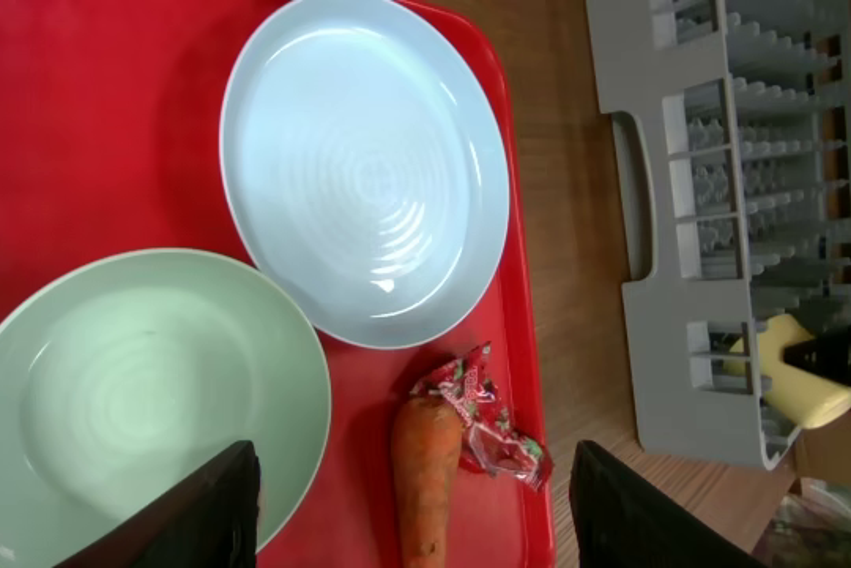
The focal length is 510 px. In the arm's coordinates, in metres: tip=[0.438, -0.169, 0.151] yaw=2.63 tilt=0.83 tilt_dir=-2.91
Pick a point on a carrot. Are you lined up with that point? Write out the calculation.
Carrot: at (427, 428)
Where the gripper would land if lowered vertically: (185, 382)
Error right in the picture ≈ 0.113 m
Error up in the picture ≈ -0.028 m
Picture right, in the arm's axes = (cos(yaw), sin(yaw)) = (cos(2.63), sin(2.63)) = (-0.872, 0.490)
Picture up, in the arm's axes = (-sin(yaw), cos(yaw)) = (-0.490, -0.872)
Move = error right · picture right + error up · picture up = 0.113 · (-0.872, 0.490) + (-0.028) · (-0.490, -0.872) = (-0.085, 0.080) m
Target = tip + move = (0.438, -0.169) + (-0.085, 0.080) = (0.353, -0.089) m
Distance to move = √((-0.085)² + 0.080²) = 0.117 m
Lined up (within 0.02 m)? 0.117 ≥ 0.02, so no
